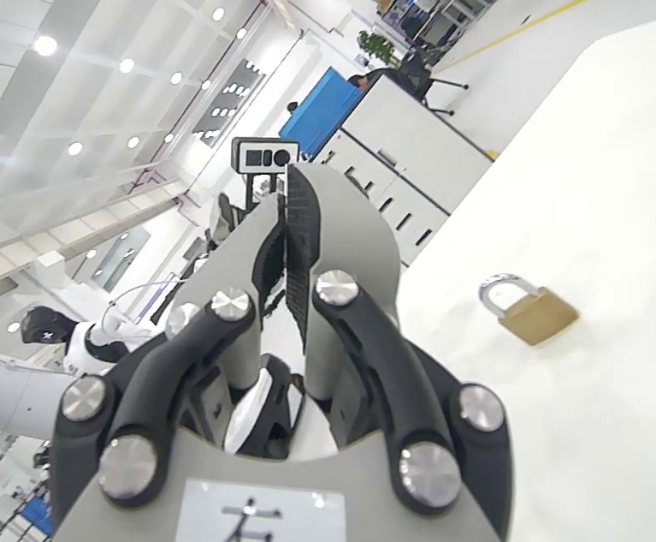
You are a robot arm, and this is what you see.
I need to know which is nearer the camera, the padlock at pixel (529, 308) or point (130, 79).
the padlock at pixel (529, 308)
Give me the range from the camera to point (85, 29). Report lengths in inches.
129.9 in
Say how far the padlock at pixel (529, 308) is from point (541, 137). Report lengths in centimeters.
29.7 cm
